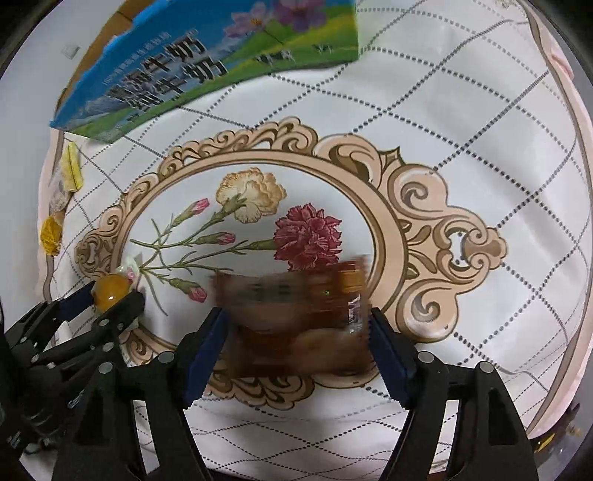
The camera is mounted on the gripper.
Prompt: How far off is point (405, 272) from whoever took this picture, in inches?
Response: 4.6 in.

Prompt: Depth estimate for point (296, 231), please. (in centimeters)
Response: 14.1 cm.

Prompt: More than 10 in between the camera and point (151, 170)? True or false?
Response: False.

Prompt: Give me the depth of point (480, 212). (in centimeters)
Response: 10.7 cm.

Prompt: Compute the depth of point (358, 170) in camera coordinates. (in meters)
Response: 0.138 m.

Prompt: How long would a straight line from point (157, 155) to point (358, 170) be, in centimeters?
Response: 19.3 cm.

